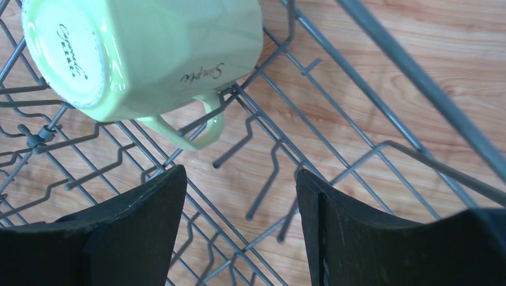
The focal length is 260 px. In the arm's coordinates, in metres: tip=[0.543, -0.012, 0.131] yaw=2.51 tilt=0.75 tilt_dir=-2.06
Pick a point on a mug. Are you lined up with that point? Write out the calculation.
Mug: pixel (134, 56)
Spot straight below the gripper: (260, 145)
Error right in the picture ≈ -0.035 m
Error up in the picture ≈ 0.058 m
Picture right, in the arm's axes = (cos(yaw), sin(yaw)) = (cos(2.51), sin(2.51)) = (-0.807, 0.590)
Picture up, in the arm's axes = (-sin(yaw), cos(yaw)) = (-0.590, -0.807)
Move = error right × picture right + error up × picture up = -0.035 × (-0.807, 0.590) + 0.058 × (-0.590, -0.807) = (-0.006, -0.067) m
New position = tip + move = (0.543, -0.012) + (-0.006, -0.067) = (0.537, -0.079) m
Distance to move = √((-0.006)² + (-0.067)²) = 0.067 m
Lined up (within 0.02 m)? 0.067 ≥ 0.02, so no
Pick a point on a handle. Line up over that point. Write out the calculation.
Handle: pixel (155, 122)
Spot straight below the gripper: (260, 145)
Error right in the picture ≈ -0.048 m
Error up in the picture ≈ 0.029 m
Picture right, in the arm's axes = (cos(yaw), sin(yaw)) = (cos(2.51), sin(2.51)) = (-0.807, 0.590)
Picture up, in the arm's axes = (-sin(yaw), cos(yaw)) = (-0.590, -0.807)
Move = error right × picture right + error up × picture up = -0.048 × (-0.807, 0.590) + 0.029 × (-0.590, -0.807) = (0.022, -0.052) m
New position = tip + move = (0.543, -0.012) + (0.022, -0.052) = (0.565, -0.064) m
Distance to move = √(0.022² + (-0.052)²) = 0.056 m
Lined up before the move (within 0.02 m)? 0.056 ≥ 0.02, so no
